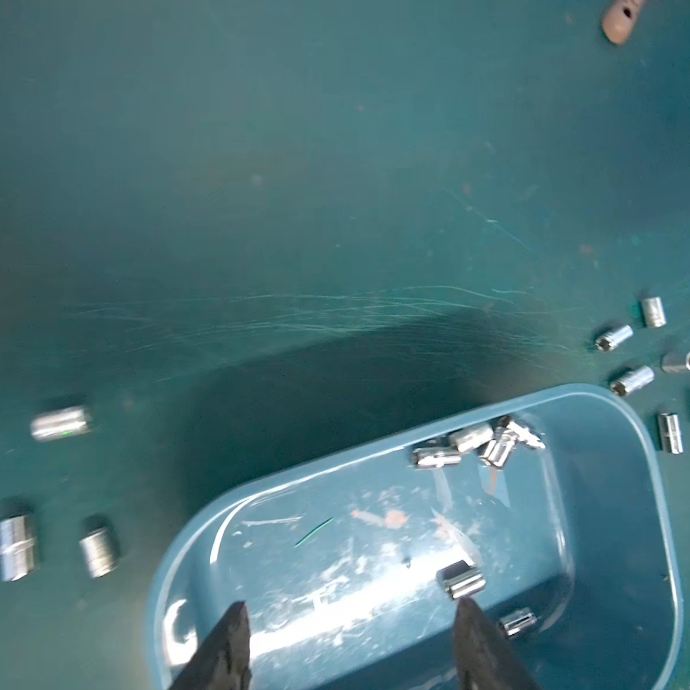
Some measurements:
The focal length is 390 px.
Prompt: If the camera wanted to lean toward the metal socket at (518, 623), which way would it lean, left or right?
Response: Right.

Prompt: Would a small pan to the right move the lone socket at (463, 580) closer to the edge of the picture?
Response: No.

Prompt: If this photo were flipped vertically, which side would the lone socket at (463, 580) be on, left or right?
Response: Right.

